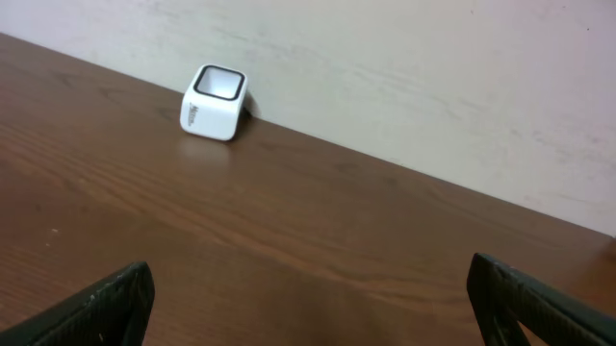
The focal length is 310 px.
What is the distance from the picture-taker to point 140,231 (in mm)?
308

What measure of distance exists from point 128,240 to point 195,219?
2.73 inches

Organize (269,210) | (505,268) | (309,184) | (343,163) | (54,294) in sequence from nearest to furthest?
(505,268) → (54,294) → (269,210) → (309,184) → (343,163)

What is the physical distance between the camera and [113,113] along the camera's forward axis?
491 mm

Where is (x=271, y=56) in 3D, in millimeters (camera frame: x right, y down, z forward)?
(-61, -213, 575)

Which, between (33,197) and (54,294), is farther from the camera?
(33,197)

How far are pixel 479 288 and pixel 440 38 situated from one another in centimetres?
52.2

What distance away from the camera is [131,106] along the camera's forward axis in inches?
20.86

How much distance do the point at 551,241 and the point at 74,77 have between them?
0.890 metres

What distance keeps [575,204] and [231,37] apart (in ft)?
2.376

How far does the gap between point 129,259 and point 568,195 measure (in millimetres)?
729

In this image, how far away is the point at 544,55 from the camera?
496 millimetres

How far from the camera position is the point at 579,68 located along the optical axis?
1.627 feet

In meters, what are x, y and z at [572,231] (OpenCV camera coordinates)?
(0.503, 0.112, 0.582)

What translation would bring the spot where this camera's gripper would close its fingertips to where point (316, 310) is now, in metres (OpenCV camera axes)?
(0.010, 0.092, 0.189)

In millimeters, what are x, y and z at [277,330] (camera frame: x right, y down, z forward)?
(-23, 132, 259)

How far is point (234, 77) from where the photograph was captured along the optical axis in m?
0.535

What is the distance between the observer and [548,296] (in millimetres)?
67

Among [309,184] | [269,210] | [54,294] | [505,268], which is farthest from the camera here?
[309,184]

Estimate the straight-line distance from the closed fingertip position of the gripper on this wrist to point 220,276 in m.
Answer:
0.218

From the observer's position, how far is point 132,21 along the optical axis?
1.950ft

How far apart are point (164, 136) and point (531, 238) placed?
61.4 centimetres

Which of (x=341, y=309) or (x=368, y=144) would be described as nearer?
(x=341, y=309)

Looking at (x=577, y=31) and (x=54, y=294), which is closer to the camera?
(x=54, y=294)

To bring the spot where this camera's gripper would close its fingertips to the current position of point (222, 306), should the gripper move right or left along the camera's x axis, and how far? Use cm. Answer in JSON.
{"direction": "left", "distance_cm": 7.0}

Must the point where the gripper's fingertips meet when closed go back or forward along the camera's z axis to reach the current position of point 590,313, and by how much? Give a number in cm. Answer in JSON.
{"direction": "back", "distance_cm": 3.4}

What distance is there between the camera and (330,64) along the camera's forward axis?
0.563 metres
